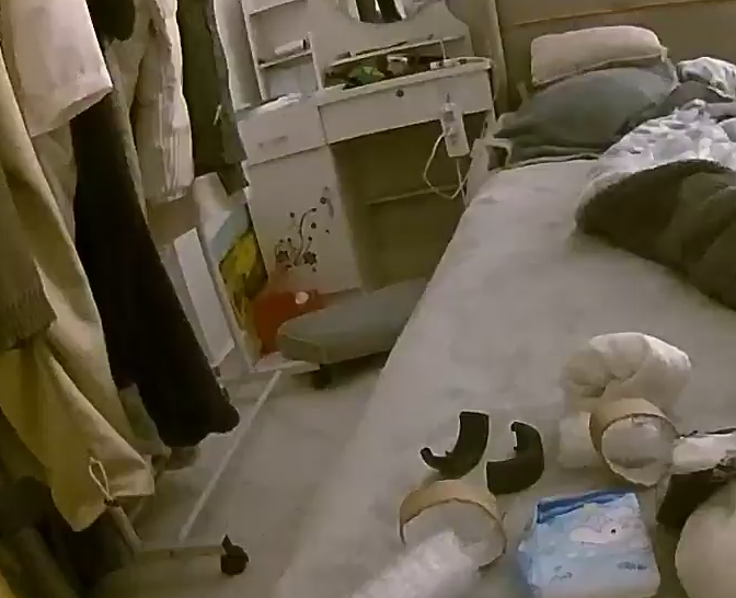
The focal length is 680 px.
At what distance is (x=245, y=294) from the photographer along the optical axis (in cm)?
194.8

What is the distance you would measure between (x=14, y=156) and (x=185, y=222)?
0.76 meters

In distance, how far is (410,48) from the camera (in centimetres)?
199.9

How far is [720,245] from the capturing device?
525mm

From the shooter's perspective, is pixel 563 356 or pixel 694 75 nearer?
pixel 563 356

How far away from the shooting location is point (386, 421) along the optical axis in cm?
50.0

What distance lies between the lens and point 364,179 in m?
2.07

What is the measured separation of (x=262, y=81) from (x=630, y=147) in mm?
1392

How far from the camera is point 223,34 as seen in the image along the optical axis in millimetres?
1997

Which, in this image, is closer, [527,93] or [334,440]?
[334,440]

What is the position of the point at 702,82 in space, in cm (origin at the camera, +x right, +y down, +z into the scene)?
(75.0, -54.9, 141.1)

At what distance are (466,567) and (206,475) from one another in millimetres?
1145

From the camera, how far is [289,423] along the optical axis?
1500 millimetres

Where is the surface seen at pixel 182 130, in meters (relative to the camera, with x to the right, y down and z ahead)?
(-0.376, -0.335, 1.274)

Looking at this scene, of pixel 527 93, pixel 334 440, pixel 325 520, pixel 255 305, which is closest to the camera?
pixel 325 520

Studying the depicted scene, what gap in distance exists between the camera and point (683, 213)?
0.59m

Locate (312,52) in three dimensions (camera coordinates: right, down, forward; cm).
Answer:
(-21.0, -78.5, 205.7)

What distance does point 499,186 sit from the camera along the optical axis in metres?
1.18

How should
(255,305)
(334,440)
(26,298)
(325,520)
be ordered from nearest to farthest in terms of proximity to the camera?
(325,520)
(26,298)
(334,440)
(255,305)

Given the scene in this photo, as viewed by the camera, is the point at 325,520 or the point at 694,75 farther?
the point at 694,75

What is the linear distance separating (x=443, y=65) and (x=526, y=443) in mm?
1672

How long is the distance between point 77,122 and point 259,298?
1179mm

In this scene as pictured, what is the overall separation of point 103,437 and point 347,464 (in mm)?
492
